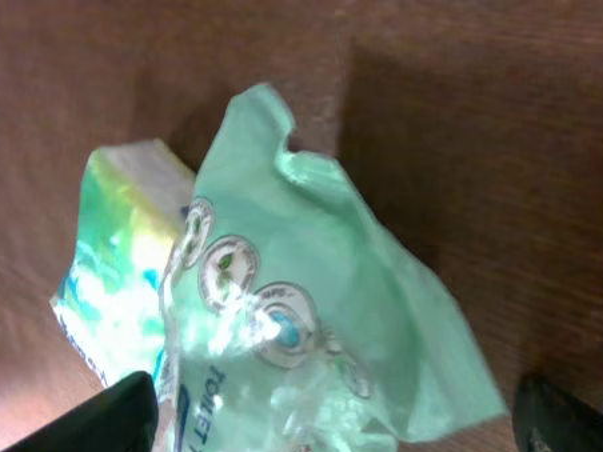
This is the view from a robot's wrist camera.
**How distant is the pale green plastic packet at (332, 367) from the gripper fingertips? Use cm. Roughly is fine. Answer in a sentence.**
The gap between the jaw tips and the pale green plastic packet at (332, 367) is about 3 centimetres.

